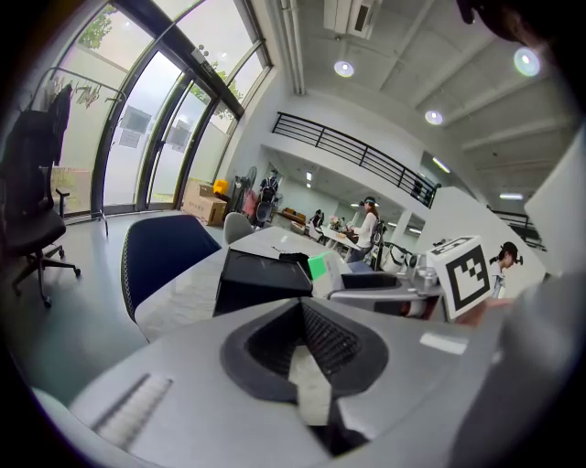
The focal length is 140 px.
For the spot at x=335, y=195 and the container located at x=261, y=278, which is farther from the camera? My answer is the spot at x=335, y=195.
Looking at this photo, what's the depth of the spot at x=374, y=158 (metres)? The camera is 3.465 metres from the spot at x=374, y=158.
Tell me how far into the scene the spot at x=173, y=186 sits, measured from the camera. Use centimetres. It's 204.0 centimetres away.
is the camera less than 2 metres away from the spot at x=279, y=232 Yes
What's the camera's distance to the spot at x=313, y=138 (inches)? The depth is 142.9 inches.
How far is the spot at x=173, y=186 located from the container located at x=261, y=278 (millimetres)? About 2960 millimetres apart.
